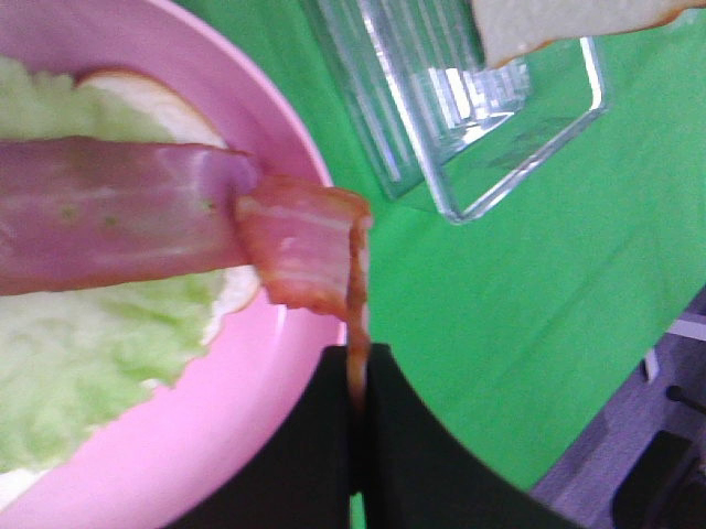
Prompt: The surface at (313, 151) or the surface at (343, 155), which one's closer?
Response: surface at (313, 151)

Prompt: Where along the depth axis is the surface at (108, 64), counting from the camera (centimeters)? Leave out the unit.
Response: 17.9

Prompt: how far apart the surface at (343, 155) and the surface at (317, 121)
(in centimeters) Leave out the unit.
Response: 2.1

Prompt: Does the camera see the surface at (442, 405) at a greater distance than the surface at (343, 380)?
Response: yes

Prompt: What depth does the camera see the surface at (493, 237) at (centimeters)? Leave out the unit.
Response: 32.3

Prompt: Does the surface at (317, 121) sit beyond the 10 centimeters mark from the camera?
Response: yes

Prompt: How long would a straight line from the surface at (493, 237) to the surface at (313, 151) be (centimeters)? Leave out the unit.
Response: 15.6

